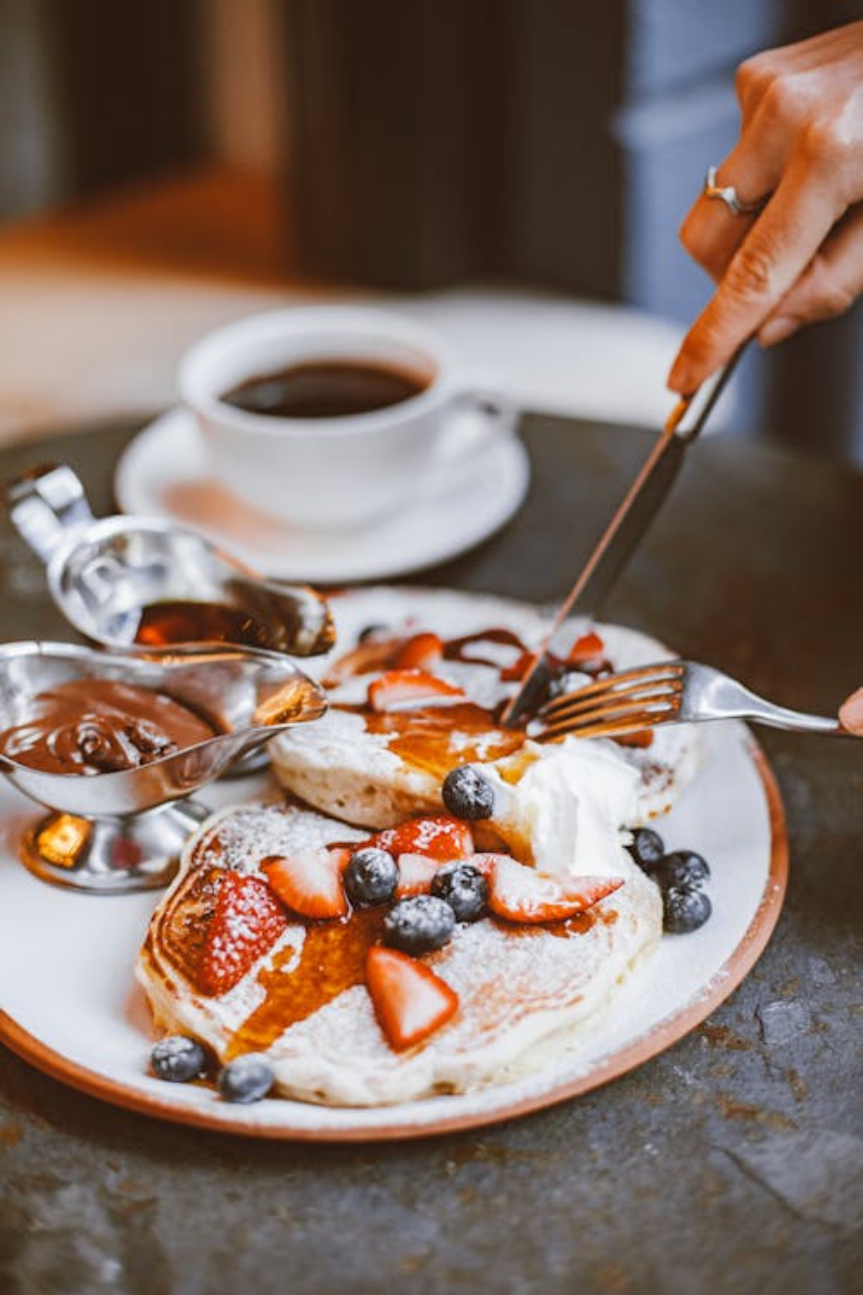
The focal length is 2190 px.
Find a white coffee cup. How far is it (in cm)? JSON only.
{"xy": [339, 444], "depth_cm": 72.2}
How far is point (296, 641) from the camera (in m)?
0.644
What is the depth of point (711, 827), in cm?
60.2
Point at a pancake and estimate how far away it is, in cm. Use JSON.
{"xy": [473, 962], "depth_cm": 54.7}
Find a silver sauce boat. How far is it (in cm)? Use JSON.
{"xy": [149, 568], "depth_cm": 68.3}
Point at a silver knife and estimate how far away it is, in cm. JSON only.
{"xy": [623, 532], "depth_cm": 63.9}
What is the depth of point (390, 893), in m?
0.556
